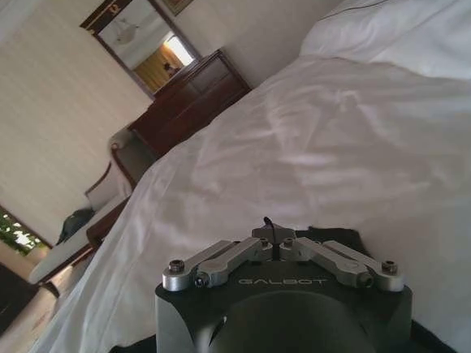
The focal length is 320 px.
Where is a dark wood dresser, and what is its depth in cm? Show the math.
Pixel: (206, 87)
Edge pixels: (142, 139), (232, 67)
Size in the image = sqrt((232 - 142)**2 + (139 - 67)**2) = 115 px
Real size ~ 113.3 cm
Depth = focal length * real size / size in the image = 320 * 113.3 / 115 = 315.3 cm
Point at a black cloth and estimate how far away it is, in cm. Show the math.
Pixel: (79, 217)
Edge pixels: (59, 235), (90, 208)
Size in the image = sqrt((90 - 59)**2 + (235 - 208)**2) = 41 px
Real size ~ 45.4 cm
Depth = focal length * real size / size in the image = 320 * 45.4 / 41 = 354.3 cm
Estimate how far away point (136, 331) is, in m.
0.465
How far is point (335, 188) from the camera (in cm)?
42.5
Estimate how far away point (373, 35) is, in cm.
73.3
